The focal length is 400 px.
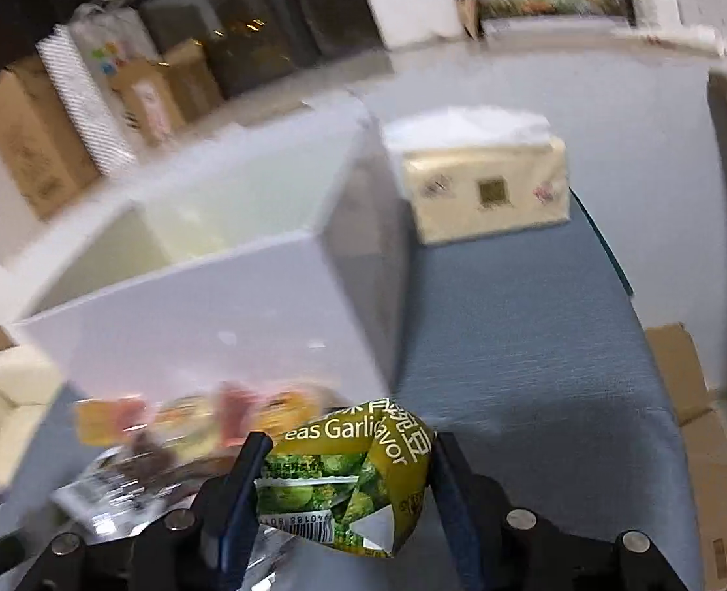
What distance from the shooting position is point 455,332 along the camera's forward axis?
0.26m

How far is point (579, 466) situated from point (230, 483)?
16.5 cm

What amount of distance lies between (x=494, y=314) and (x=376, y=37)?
2.853 feet

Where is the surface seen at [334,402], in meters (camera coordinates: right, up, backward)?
(-0.017, -0.062, -0.228)

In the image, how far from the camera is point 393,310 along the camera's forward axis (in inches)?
10.24

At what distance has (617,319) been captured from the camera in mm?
225

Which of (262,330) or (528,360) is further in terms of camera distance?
(528,360)

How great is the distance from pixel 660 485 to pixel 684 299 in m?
0.56

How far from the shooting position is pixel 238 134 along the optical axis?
18.29 inches

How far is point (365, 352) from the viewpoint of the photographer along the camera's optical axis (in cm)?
20.3

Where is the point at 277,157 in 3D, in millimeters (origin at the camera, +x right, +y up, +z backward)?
(-78, 129, -348)

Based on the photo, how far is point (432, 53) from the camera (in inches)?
19.89

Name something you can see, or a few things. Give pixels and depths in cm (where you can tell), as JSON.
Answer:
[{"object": "box", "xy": [237, 306], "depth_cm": 19.0}, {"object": "brown carton", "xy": [700, 449]}, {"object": "tissue pack", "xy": [485, 182], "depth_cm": 30.0}]

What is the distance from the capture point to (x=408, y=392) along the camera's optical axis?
0.23 metres

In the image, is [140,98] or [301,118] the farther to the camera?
[140,98]

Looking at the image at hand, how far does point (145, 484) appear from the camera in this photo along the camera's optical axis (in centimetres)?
20.7

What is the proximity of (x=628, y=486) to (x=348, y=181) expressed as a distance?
0.21 m

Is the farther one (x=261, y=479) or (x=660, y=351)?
(x=660, y=351)
